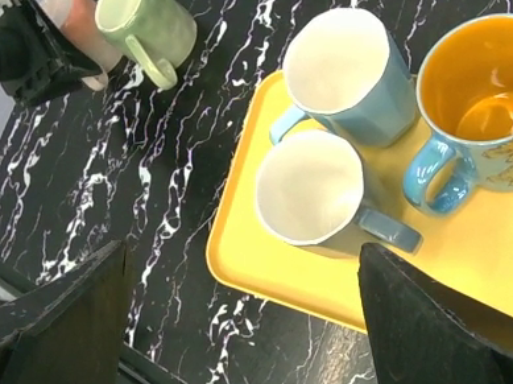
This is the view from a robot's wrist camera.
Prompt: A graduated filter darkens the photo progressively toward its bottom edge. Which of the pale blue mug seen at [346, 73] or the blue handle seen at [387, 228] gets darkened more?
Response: the blue handle

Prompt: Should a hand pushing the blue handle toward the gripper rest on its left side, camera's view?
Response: no

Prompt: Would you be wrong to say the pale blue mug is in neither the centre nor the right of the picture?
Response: yes

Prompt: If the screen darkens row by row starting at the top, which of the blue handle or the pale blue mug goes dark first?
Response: the pale blue mug

